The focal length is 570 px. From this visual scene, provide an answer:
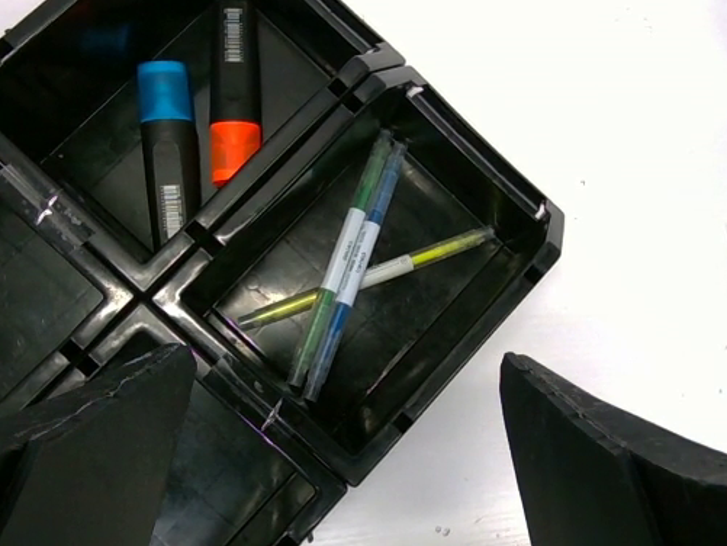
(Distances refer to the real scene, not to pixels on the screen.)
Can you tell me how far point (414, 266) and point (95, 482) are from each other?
0.785 ft

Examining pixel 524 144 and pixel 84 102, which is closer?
pixel 84 102

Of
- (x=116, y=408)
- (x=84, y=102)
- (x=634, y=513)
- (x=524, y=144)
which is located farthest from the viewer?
(x=524, y=144)

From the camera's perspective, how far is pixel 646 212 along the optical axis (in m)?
0.352

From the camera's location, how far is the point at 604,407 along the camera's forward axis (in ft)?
0.332

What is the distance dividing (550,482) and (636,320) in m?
0.269

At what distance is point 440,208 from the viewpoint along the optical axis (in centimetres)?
33.4

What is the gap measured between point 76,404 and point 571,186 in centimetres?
31.4

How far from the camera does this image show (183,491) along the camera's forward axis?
0.301 meters

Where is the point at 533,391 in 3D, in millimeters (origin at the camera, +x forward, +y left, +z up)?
(119, -36, -25)

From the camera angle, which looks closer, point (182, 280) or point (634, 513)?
point (634, 513)

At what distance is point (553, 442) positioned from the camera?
106mm

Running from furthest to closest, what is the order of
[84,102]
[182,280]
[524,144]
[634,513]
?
[524,144]
[84,102]
[182,280]
[634,513]

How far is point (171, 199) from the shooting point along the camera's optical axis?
0.304 metres

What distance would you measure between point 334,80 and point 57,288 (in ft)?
0.606

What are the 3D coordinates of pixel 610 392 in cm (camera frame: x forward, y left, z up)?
(33.6, -14.8, -7.2)

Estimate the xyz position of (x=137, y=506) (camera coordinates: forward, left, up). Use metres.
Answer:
(0.115, 0.047, -0.048)

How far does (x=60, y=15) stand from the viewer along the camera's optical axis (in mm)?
246

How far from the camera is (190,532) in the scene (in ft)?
0.980

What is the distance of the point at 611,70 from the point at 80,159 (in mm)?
321

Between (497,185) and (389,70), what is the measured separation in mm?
80

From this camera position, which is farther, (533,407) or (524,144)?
(524,144)

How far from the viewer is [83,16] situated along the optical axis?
0.258 m
